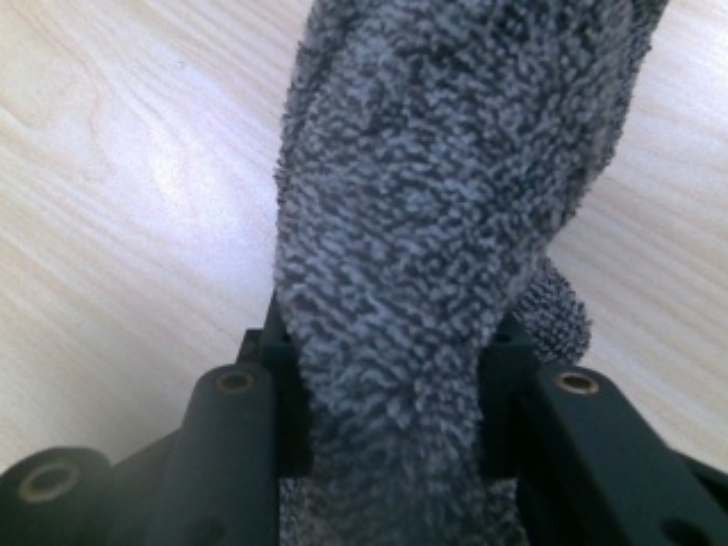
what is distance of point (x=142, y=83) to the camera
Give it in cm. Looks like 16.2 centimeters.
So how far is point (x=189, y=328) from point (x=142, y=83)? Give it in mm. It comes to 87 millimeters.
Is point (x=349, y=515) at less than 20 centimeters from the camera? Yes.
